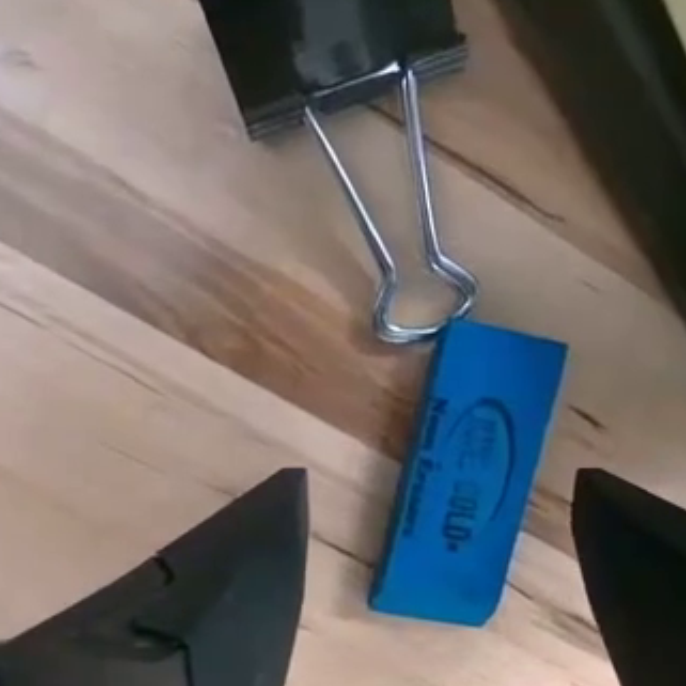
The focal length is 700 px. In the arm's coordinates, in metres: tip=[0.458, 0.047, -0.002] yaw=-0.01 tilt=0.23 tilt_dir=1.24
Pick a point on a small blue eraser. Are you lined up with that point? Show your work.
Small blue eraser: pixel (464, 471)
Where the gripper would land: (455, 494)
Offset right in the image ≈ 0.000 m
Offset up in the image ≈ 0.005 m
Image right, in the arm's axes = (cos(yaw), sin(yaw)) = (cos(-0.01), sin(-0.01)) = (1.000, -0.010)
Image up, in the arm's axes = (-sin(yaw), cos(yaw)) = (0.010, 1.000)
Move = offset right × image right + offset up × image up = 0.000 × (1.000, -0.010) + 0.005 × (0.010, 1.000) = (0.000, 0.005) m
New position = tip + move = (0.458, 0.047) + (0.000, 0.005) = (0.458, 0.052) m
Length of the move = √(0.000² + 0.005²) = 0.005 m
Lined up (within 0.02 m)? 0.005 < 0.02, so yes
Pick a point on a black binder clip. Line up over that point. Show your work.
Black binder clip: pixel (332, 43)
Where the gripper would land: (455, 494)
Offset right in the image ≈ -0.020 m
Offset up in the image ≈ 0.065 m
Image right, in the arm's axes = (cos(yaw), sin(yaw)) = (cos(-0.01), sin(-0.01)) = (1.000, -0.010)
Image up, in the arm's axes = (-sin(yaw), cos(yaw)) = (0.010, 1.000)
Move = offset right × image right + offset up × image up = -0.020 × (1.000, -0.010) + 0.065 × (0.010, 1.000) = (-0.019, 0.065) m
New position = tip + move = (0.458, 0.047) + (-0.019, 0.065) = (0.439, 0.112) m
Length of the move = √((-0.019)² + 0.065²) = 0.068 m
Lined up to begin with (within 0.02 m)? 0.068 ≥ 0.02, so no
